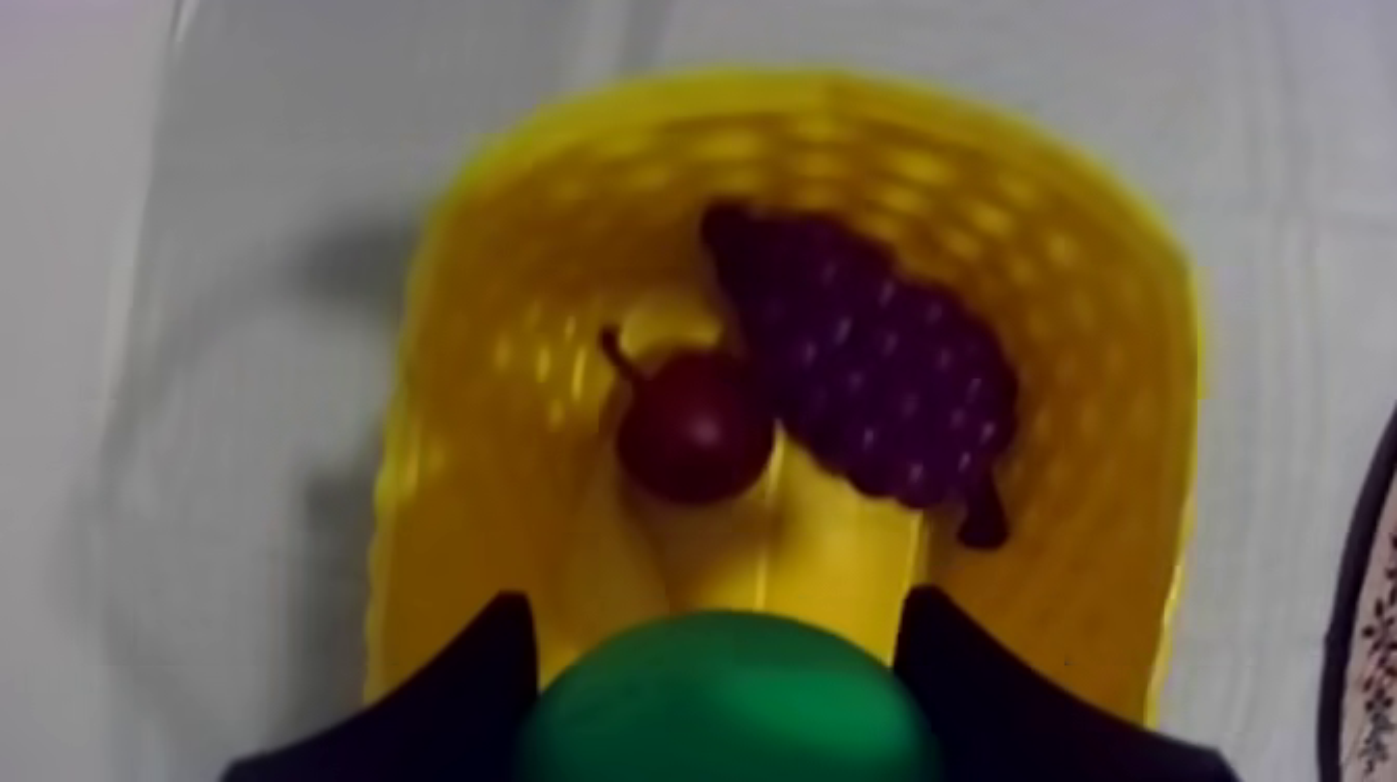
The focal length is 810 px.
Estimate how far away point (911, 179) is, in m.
0.216
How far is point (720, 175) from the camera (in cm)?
23.2
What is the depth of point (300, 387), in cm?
31.4
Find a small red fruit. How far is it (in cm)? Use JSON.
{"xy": [693, 427], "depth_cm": 24.7}
